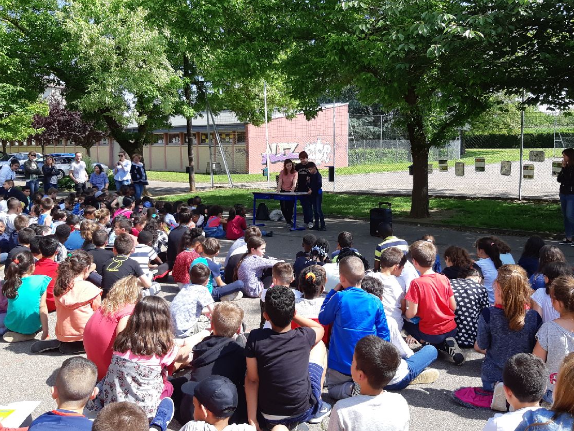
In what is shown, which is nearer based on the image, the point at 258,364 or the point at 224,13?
the point at 258,364

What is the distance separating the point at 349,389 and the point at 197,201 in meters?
9.00

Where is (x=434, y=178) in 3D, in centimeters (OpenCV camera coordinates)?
(713, -177, 2813)

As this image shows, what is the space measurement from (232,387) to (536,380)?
1.69 m

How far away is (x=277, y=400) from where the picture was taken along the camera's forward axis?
4.33 meters

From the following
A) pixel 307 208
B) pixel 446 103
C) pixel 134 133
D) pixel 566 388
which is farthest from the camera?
pixel 134 133

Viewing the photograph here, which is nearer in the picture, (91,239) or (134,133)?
(91,239)

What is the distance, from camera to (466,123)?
14.5 m

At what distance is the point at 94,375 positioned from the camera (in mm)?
3610

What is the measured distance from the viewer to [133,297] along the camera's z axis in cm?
511

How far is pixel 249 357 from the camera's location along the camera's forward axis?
428cm

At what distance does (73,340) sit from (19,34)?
19787 millimetres

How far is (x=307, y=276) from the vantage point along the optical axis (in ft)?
18.0

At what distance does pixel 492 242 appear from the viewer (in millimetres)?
6698

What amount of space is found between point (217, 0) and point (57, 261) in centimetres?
783

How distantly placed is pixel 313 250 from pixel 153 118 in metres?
17.6

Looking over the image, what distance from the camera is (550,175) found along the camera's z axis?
27.7m

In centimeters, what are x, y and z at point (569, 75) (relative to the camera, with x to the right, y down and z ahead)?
(554, -275, 1133)

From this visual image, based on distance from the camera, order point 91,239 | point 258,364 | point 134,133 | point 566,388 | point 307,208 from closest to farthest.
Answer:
1. point 566,388
2. point 258,364
3. point 91,239
4. point 307,208
5. point 134,133

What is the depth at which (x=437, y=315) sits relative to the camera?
5762mm

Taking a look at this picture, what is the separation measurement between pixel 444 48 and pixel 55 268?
23.4ft

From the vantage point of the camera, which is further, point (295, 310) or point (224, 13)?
point (224, 13)

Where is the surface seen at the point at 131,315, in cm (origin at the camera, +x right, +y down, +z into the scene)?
(-116, 75, 445)
